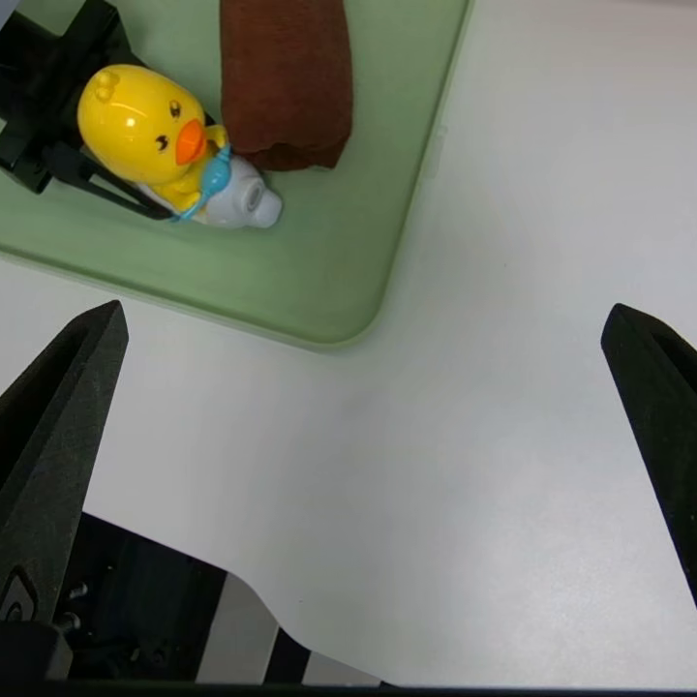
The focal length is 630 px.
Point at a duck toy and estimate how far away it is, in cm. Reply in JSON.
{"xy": [145, 134], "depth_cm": 29.8}
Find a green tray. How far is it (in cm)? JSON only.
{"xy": [291, 279], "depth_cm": 37.6}
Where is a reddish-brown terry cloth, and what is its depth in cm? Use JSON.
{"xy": [287, 90], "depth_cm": 32.3}
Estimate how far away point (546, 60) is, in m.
0.35
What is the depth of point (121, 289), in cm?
40.2
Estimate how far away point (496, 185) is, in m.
0.35
